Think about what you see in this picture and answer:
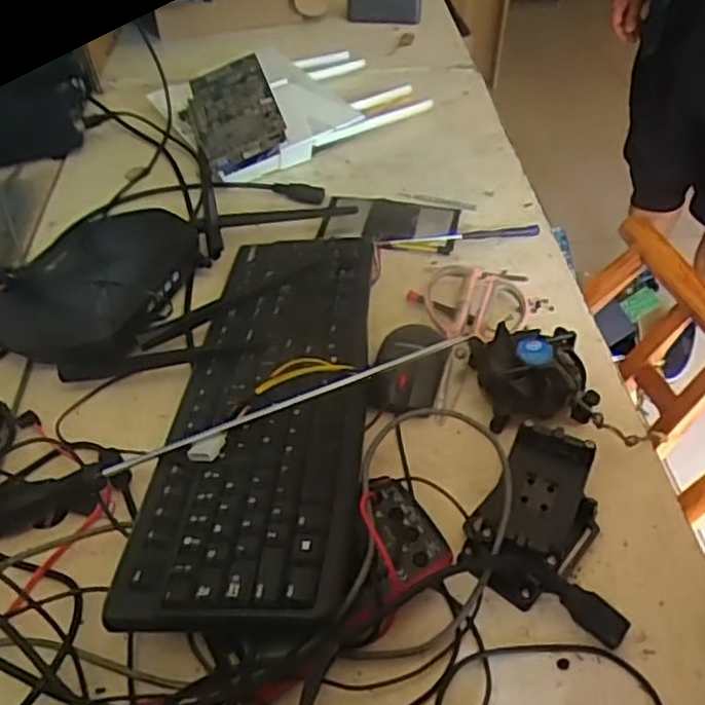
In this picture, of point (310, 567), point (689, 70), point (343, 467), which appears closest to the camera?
point (310, 567)

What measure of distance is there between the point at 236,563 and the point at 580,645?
0.24 metres

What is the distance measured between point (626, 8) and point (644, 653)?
109.6 cm

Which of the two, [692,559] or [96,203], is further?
[96,203]

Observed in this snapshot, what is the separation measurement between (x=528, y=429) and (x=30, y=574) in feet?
1.25

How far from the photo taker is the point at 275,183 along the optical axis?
79.8cm

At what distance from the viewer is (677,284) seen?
2.770 ft

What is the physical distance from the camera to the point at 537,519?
0.53 metres

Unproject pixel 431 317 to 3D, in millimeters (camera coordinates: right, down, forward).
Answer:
(76, -34, 679)

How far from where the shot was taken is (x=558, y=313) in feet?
2.29

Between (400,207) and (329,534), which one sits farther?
(400,207)

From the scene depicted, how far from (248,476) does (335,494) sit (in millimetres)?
63

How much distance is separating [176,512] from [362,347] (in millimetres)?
212

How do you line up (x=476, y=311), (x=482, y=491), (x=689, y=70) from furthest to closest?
(x=689, y=70)
(x=476, y=311)
(x=482, y=491)

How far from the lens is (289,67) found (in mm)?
807

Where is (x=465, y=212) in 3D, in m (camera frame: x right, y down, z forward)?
(0.126, -0.157, 0.786)

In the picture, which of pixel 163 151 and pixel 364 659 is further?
pixel 163 151

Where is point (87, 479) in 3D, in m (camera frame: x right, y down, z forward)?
(-0.191, 0.091, 0.507)

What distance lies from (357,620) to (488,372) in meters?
0.24

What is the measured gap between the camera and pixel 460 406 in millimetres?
633

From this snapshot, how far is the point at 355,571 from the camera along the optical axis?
464mm

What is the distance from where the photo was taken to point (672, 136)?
1343 millimetres

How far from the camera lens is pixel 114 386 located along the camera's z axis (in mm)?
604
